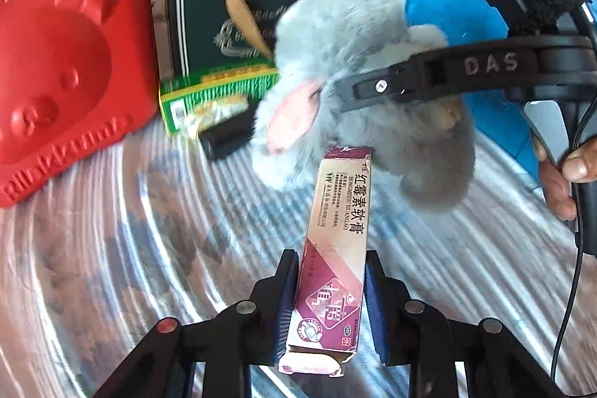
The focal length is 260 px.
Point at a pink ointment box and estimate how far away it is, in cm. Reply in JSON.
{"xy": [341, 239], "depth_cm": 11.3}
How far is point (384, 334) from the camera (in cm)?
6.8
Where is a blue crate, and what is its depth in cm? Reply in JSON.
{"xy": [452, 8], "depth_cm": 28.2}
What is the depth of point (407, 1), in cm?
33.8
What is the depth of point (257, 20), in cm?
27.3
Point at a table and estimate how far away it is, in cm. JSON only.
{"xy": [114, 265], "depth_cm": 15.6}
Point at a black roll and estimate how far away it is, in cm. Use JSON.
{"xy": [225, 135], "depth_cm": 25.9}
